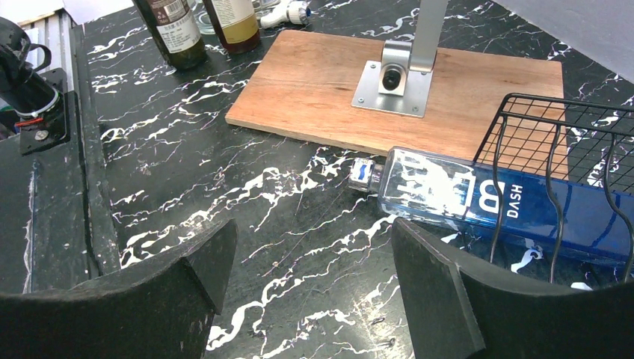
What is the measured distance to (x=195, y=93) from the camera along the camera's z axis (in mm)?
525

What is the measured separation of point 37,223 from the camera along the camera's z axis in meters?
0.421

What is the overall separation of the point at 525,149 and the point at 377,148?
0.173 m

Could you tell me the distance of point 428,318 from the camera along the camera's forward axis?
3.97 inches

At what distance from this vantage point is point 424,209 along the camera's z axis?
0.985 feet

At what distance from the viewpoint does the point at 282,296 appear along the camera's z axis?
1.108ft

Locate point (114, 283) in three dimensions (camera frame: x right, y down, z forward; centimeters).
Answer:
(-4.7, 2.3, 7.5)

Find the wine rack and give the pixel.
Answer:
(557, 120)

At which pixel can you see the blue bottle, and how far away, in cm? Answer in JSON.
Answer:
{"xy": [478, 202], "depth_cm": 29.1}

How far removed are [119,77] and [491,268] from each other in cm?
66.0

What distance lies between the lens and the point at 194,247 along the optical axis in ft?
0.341

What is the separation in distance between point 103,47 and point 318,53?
435 mm

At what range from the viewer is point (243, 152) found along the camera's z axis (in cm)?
44.7

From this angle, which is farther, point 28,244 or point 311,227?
point 28,244

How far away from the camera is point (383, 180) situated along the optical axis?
31.5 centimetres

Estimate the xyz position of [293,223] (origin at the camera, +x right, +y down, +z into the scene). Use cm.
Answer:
(-2.8, 4.7, 38.2)

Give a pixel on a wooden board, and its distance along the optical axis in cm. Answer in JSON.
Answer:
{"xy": [314, 82], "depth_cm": 48.9}

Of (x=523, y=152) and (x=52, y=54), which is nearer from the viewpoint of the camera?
(x=523, y=152)

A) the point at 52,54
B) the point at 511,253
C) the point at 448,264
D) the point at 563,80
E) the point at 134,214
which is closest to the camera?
the point at 448,264

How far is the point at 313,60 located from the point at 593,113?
380 millimetres
